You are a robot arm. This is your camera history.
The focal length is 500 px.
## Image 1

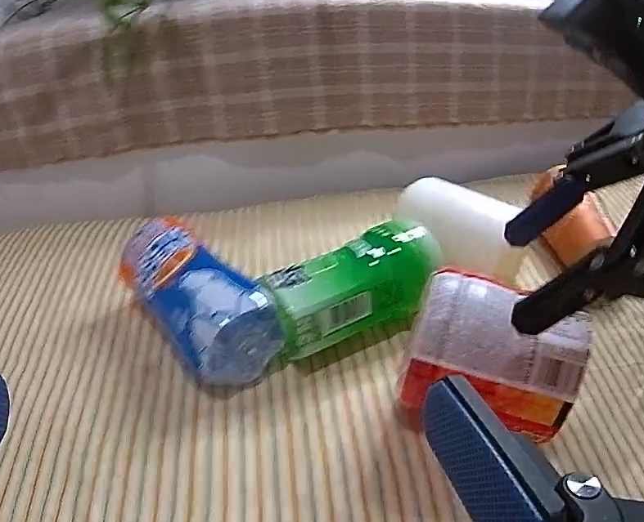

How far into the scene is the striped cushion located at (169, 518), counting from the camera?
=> 0.232 meters
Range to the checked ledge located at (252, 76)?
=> 0.441 meters
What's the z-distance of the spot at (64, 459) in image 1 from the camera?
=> 0.253 meters
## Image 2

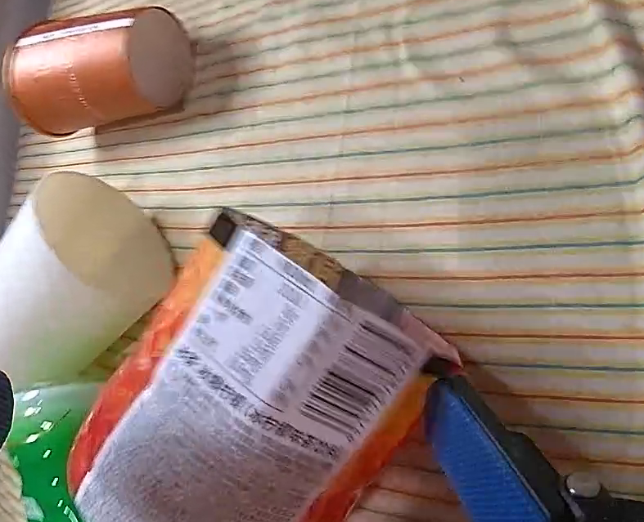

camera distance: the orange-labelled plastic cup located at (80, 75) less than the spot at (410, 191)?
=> no
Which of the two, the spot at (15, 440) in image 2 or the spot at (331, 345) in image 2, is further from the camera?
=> the spot at (15, 440) in image 2
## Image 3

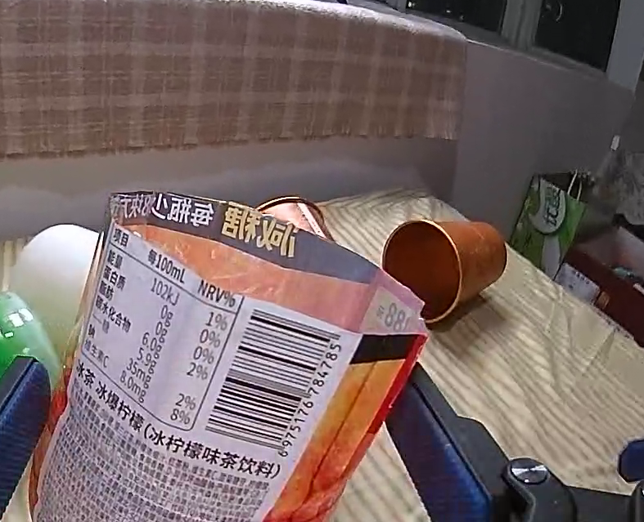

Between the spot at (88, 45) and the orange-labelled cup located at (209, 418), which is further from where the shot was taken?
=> the spot at (88, 45)
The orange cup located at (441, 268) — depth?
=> 0.383 meters
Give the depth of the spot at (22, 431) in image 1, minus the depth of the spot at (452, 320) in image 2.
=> 0.100 meters
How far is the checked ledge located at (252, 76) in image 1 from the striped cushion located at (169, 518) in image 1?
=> 0.373 meters
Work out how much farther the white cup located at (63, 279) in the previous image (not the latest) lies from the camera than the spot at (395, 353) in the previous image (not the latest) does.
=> 0.060 meters
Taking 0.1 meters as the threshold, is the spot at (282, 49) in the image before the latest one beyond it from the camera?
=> yes
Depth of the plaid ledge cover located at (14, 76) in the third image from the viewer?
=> 0.286 meters
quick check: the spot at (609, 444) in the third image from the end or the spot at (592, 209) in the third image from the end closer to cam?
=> the spot at (609, 444) in the third image from the end
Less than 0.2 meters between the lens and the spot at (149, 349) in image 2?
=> yes
